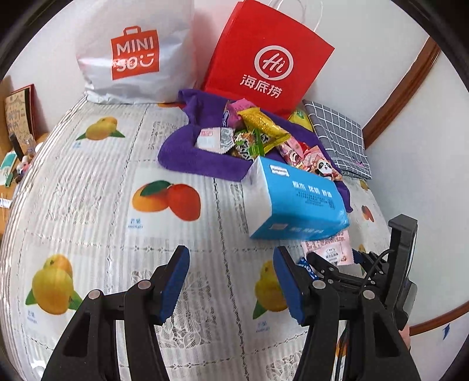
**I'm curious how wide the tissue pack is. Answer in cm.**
9.7 cm

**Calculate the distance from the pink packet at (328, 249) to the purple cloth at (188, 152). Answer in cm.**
24.1 cm

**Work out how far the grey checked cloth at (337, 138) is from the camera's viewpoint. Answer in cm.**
48.0 cm

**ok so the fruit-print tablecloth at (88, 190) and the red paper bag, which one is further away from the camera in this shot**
The red paper bag

